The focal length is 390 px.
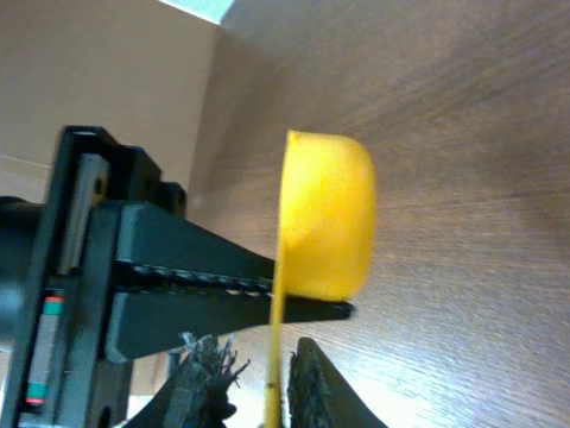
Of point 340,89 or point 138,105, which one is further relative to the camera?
point 138,105

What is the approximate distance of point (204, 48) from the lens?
87.1 cm

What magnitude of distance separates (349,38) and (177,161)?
0.526 metres

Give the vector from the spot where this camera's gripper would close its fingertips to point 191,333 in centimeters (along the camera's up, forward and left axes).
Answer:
(-0.1, 2.0, 2.2)

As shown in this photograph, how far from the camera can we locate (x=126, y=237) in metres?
0.115

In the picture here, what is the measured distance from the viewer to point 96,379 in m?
0.105

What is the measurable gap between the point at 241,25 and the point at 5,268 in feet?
2.334

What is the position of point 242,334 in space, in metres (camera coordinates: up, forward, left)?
(-0.143, 0.454, 0.050)

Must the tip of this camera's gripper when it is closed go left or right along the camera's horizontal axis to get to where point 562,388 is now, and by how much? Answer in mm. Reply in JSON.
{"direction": "right", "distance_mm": 129}

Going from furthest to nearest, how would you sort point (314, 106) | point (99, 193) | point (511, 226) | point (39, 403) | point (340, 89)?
point (314, 106), point (340, 89), point (511, 226), point (99, 193), point (39, 403)

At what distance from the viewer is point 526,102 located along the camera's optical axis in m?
0.218

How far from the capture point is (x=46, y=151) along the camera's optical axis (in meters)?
0.695

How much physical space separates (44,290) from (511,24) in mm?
278

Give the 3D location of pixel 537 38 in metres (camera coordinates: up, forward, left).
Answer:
(0.097, 0.221, -0.139)

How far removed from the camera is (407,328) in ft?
0.837

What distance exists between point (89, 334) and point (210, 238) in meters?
0.045

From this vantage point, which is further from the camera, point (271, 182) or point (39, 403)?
point (271, 182)

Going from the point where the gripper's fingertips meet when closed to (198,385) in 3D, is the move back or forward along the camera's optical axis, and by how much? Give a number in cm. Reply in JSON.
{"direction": "back", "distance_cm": 2.4}

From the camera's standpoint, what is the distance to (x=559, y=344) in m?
0.182

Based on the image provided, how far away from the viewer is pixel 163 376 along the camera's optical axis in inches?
28.03

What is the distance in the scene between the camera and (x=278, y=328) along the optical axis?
9.9 centimetres

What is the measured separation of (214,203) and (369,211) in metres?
0.543

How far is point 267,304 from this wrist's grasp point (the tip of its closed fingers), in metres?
0.030

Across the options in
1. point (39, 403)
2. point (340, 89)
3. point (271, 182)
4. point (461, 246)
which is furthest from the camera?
point (271, 182)

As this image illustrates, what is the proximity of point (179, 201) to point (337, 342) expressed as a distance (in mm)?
195

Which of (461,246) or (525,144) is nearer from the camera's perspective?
(525,144)

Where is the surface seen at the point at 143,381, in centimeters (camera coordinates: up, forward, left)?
(-33.5, 75.3, 28.5)
